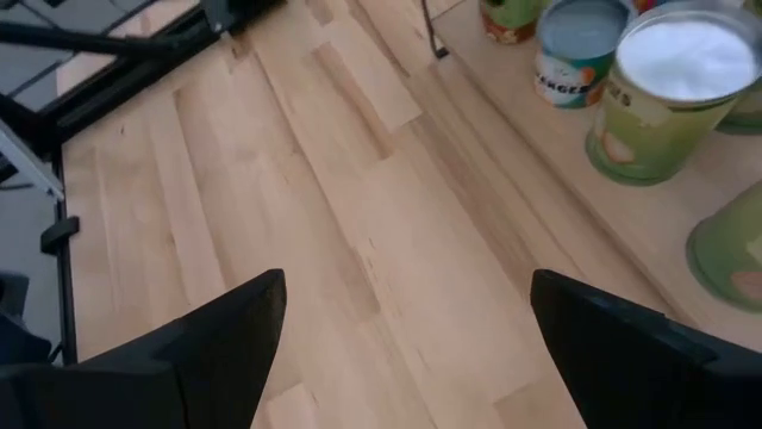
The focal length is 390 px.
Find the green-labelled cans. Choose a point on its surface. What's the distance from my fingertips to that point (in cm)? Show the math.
Where the fingertips would meet: pixel (416, 284), depth: about 10.9 cm
Green-labelled cans: pixel (667, 100), depth: about 20.1 cm
Ahead = object depth - fingertip depth = 20.1 - 10.9 = 9.2 cm
Right of the fingertips: about 14.0 cm
Down from the fingertips: about -8.0 cm
Distance = sqrt(ahead^2 + right^2 + down^2) = sqrt(9.2^2 + 14.0^2 + (-8.0)^2) = 18.6 cm
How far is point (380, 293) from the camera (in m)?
0.356
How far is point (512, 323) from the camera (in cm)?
31.5
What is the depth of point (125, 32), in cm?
65.7
